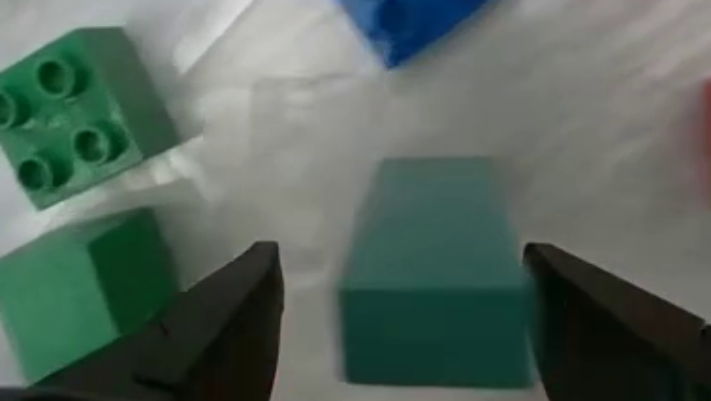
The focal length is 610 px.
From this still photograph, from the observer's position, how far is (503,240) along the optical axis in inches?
3.70

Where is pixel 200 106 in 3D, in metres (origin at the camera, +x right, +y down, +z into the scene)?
(-0.038, -0.023, 0.148)

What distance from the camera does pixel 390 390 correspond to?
0.532 feet

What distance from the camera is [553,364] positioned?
94mm

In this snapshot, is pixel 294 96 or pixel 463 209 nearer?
pixel 463 209

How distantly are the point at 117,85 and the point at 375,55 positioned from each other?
0.06m

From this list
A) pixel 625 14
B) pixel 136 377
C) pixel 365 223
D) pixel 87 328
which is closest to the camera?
pixel 136 377

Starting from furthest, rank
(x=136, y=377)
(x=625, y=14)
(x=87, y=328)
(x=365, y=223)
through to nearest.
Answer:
(x=87, y=328) → (x=625, y=14) → (x=365, y=223) → (x=136, y=377)

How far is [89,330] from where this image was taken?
15.0cm

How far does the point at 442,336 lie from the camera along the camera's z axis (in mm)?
80

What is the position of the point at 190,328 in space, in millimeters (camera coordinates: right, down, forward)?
(-20, 15, 74)

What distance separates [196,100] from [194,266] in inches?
1.72

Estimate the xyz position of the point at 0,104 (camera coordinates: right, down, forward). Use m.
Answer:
(-0.085, -0.023, 0.140)

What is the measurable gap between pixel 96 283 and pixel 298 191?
0.05m

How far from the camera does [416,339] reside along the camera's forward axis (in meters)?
0.08

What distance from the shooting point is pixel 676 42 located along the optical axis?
130mm

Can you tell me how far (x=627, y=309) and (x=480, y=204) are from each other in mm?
36

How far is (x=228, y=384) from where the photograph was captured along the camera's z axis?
0.08 meters

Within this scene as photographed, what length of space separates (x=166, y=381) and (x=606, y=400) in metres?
0.06

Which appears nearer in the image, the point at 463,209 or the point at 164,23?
the point at 463,209

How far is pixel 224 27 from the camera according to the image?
142 mm

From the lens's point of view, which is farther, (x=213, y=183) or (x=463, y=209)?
(x=213, y=183)
